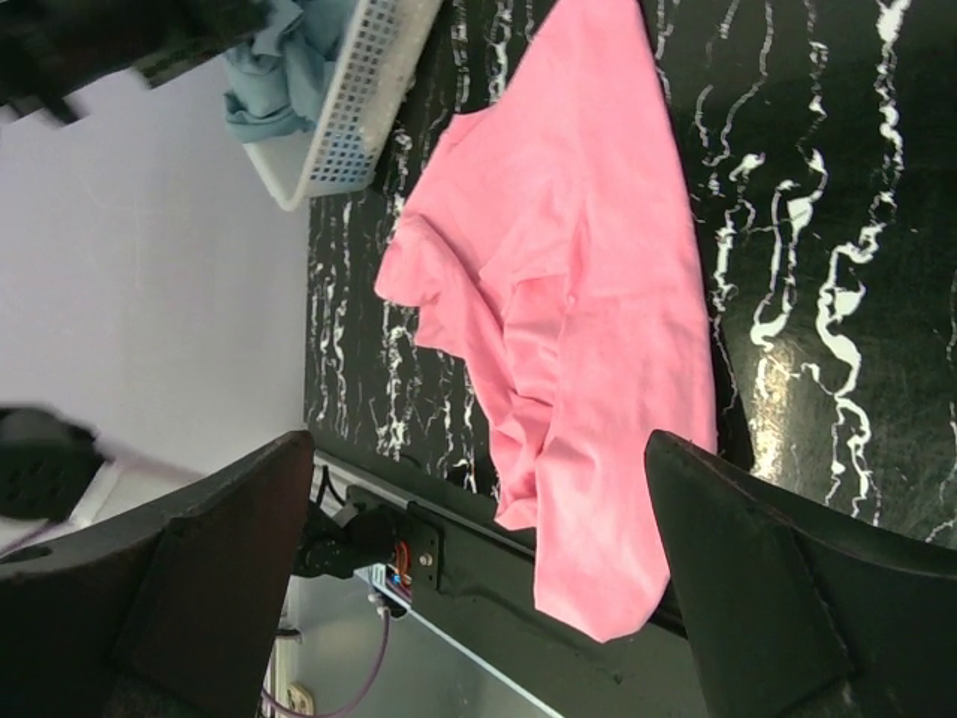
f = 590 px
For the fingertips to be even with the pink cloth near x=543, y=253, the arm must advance 30.4 cm.
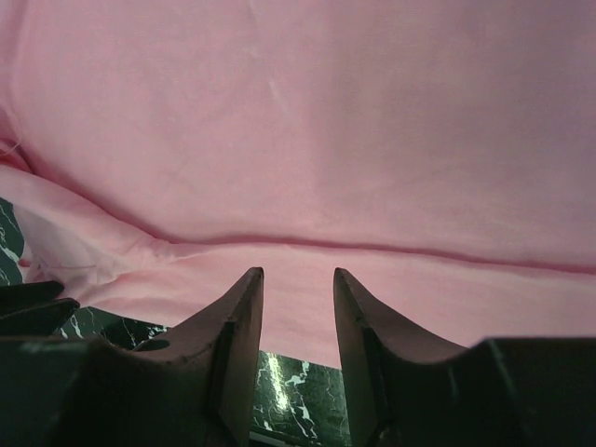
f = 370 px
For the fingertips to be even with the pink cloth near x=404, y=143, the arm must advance 7.6 cm.
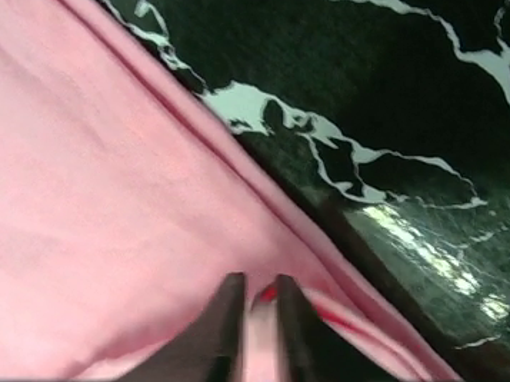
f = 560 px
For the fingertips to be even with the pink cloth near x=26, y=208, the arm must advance 7.3 cm.
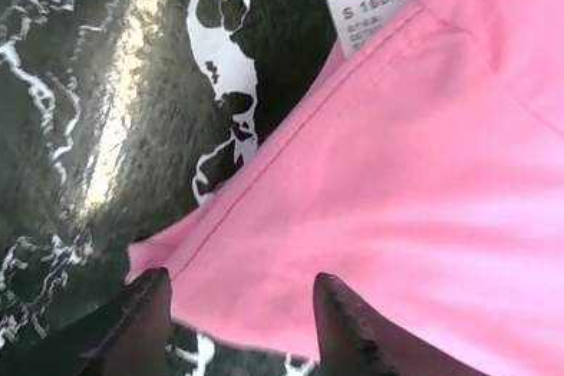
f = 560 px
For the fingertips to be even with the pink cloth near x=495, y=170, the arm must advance 3.3 cm.
